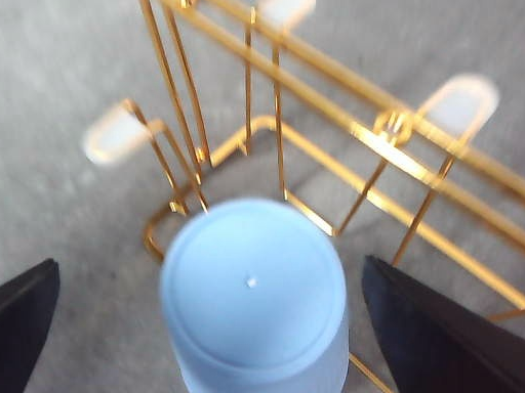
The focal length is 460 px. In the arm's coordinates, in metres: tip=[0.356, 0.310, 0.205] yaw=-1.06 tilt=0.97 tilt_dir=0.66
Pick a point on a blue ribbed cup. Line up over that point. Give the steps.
Blue ribbed cup: at (254, 292)
Spot straight below the gripper: (225, 295)
Offset right in the picture ≈ 0.009 m
Offset up in the picture ≈ 0.000 m
Picture right, in the arm's axes = (cos(yaw), sin(yaw)) = (cos(-1.06), sin(-1.06)) = (0.489, -0.872)
Picture up, in the arm's axes = (-sin(yaw), cos(yaw)) = (0.872, 0.489)
Move = offset right · picture right + offset up · picture up = 0.009 · (0.489, -0.872) + 0.000 · (0.872, 0.489) = (0.004, -0.008) m
Goal = tip + move = (0.356, 0.310) + (0.004, -0.008) = (0.360, 0.302) m
Distance to move = √(0.004² + (-0.008)²) = 0.009 m
Lined up before the move (within 0.02 m)? 0.009 < 0.02, so yes
